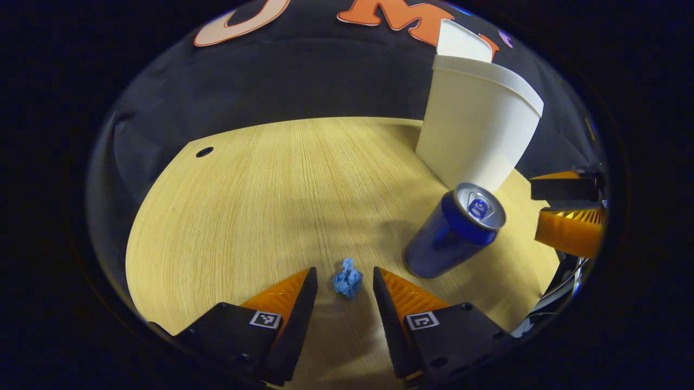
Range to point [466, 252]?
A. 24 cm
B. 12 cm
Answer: B
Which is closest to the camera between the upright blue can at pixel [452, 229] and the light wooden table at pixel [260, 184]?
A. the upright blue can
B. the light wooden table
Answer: A
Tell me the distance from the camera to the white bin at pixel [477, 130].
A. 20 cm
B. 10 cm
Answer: A
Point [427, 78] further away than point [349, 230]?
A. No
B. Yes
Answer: B
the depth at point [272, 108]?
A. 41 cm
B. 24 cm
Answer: A
